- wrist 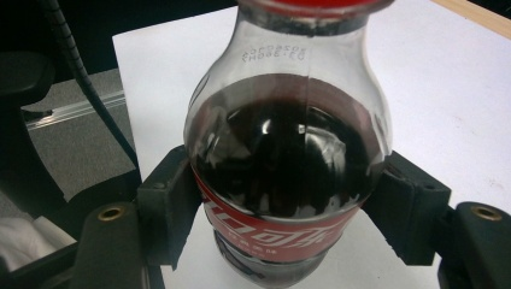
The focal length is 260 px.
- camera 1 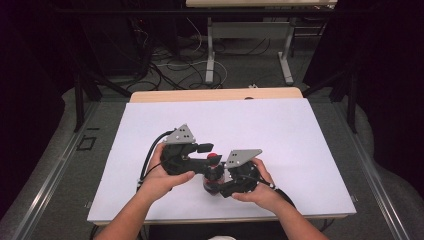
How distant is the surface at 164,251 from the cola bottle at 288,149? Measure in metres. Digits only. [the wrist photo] 0.045
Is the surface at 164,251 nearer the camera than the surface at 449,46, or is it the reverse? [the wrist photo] surface at 164,251
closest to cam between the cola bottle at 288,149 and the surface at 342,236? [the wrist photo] cola bottle at 288,149
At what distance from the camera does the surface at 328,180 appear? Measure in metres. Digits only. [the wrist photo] 0.070
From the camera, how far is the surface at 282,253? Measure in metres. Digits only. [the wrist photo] 0.085
